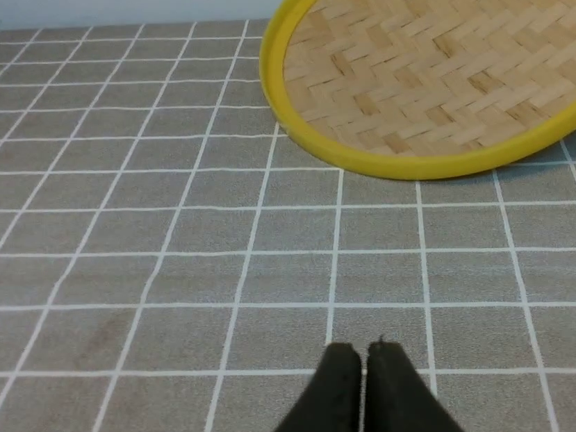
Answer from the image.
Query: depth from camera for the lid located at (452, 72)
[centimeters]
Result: 42.1
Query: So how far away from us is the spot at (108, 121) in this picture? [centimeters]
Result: 46.8
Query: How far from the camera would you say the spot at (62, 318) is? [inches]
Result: 12.6
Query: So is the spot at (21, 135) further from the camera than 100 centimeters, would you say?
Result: Nope.
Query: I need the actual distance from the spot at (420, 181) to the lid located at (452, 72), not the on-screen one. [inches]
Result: 3.7
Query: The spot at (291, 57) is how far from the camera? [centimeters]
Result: 46.1
